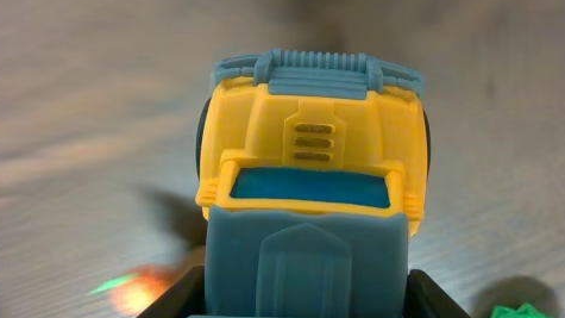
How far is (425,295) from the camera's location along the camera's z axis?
7.9cm

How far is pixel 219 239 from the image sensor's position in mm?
76

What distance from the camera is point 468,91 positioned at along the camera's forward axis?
0.649 feet

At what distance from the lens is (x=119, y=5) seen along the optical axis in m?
0.211

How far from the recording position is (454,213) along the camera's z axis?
21.1cm

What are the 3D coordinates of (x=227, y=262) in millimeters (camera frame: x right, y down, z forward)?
(-11, 20, 76)

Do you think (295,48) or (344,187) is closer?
(344,187)

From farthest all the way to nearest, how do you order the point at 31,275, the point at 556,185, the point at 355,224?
the point at 31,275, the point at 556,185, the point at 355,224

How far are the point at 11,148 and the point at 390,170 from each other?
241mm

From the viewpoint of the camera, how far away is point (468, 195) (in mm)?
209

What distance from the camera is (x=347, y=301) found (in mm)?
74

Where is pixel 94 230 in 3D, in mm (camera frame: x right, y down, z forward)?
(-114, 44, 241)

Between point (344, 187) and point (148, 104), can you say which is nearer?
point (344, 187)

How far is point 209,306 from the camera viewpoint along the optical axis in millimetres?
78

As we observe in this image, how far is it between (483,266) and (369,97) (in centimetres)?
18.2

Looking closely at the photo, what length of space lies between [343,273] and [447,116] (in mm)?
156

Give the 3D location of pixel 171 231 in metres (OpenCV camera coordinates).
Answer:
(-0.066, 0.044, 0.235)

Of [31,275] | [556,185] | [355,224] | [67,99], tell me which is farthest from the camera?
[31,275]

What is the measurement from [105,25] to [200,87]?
0.061 metres

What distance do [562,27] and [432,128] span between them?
0.263 ft

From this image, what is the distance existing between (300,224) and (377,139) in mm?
24

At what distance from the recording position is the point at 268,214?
75 millimetres

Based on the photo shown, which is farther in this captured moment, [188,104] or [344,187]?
[188,104]
